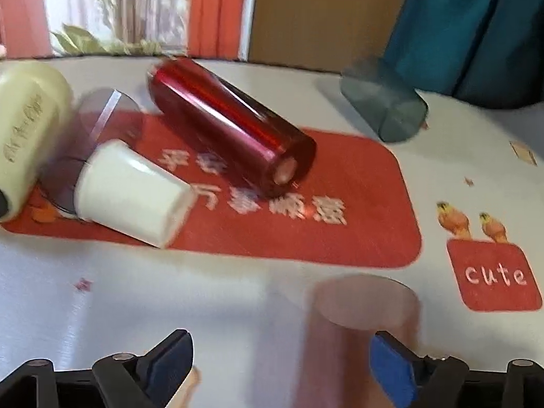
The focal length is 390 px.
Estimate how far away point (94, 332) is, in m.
0.226
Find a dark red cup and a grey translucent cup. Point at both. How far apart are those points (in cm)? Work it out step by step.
Dark red cup: pixel (233, 127), depth: about 30.1 cm
Grey translucent cup: pixel (385, 100), depth: about 37.1 cm
Offset across the image: about 15.6 cm
Depth offset = 37.1 - 30.1 = 7.0 cm
Distance = sqrt(offset across the image^2 + depth offset^2) = sqrt(15.6^2 + 7.0^2) = 17.1 cm
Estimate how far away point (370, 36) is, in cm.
51.1
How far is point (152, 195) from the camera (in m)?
0.245
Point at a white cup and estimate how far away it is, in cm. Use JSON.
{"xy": [130, 195], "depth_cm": 24.1}
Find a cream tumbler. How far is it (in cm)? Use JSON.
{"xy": [13, 138], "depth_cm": 24.3}
